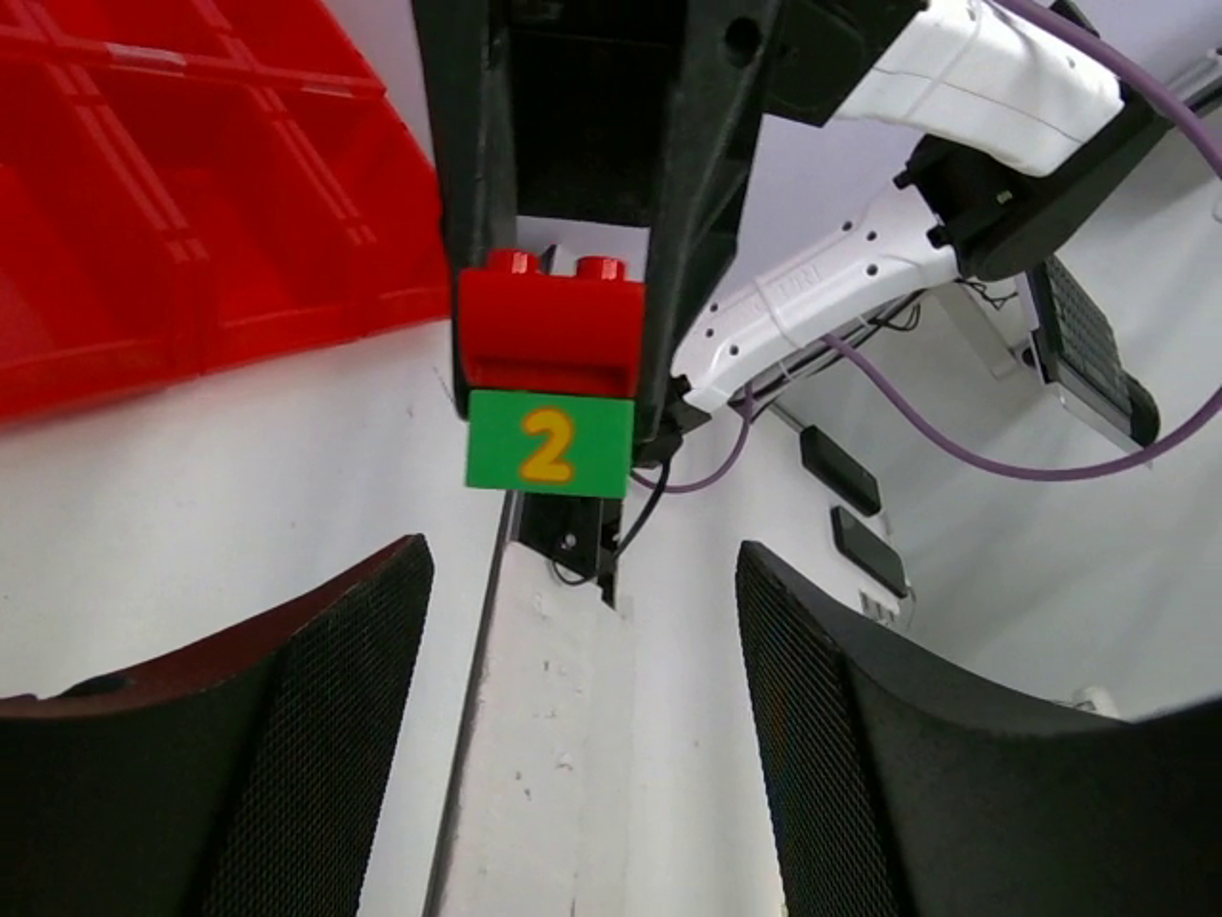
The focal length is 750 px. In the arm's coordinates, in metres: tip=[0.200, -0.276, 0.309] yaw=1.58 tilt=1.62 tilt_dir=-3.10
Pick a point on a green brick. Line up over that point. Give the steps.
Green brick: pixel (575, 453)
Where the gripper would land: (147, 860)
Error right in the picture ≈ -0.012 m (as if seen from straight overhead; perspective puts the point's pixel right of the landing spot)
Error up in the picture ≈ 0.011 m
Picture right, in the arm's axes = (cos(yaw), sin(yaw)) = (cos(1.58), sin(1.58)) = (-0.009, 1.000)
Picture up, in the arm's axes = (-sin(yaw), cos(yaw)) = (-1.000, -0.009)
Move = error right × picture right + error up × picture up = -0.012 × (-0.009, 1.000) + 0.011 × (-1.000, -0.009) = (-0.011, -0.012) m
New position = tip + move = (0.200, -0.276) + (-0.011, -0.012) = (0.189, -0.288) m
Distance to move = √((-0.011)² + (-0.012)²) = 0.016 m
Lined up before the move (within 0.02 m)? 0.016 < 0.02, so yes
